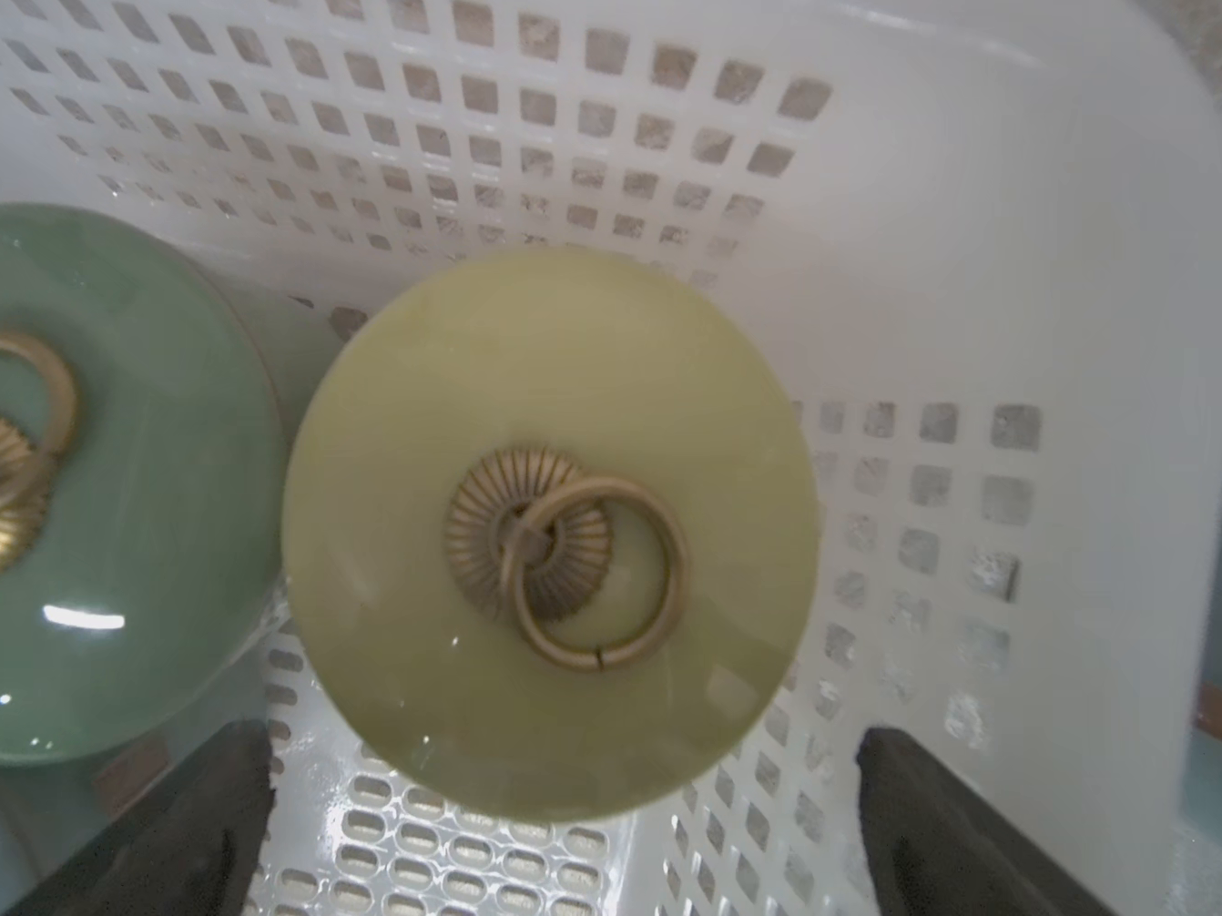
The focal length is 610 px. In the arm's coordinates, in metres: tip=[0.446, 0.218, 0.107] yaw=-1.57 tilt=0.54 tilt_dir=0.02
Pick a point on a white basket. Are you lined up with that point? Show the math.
White basket: at (359, 53)
Spot straight below the gripper: (566, 745)
Gap right in the image: about -0.037 m
Gap up in the image: about 0.107 m
Image right, in the arm's axes = (cos(yaw), sin(yaw)) = (cos(-1.57), sin(-1.57)) = (0.001, -1.000)
Image up, in the arm's axes = (-sin(yaw), cos(yaw)) = (1.000, 0.001)
Move = gap right * image right + gap up * image up = -0.037 * (0.001, -1.000) + 0.107 * (1.000, 0.001) = (0.107, 0.037) m
Goal = tip + move = (0.446, 0.218) + (0.107, 0.037) = (0.553, 0.255) m
Length of the move = sqrt(0.107^2 + 0.037^2) = 0.113 m
Lined up (within 0.02 m)? 0.113 >= 0.02, so no
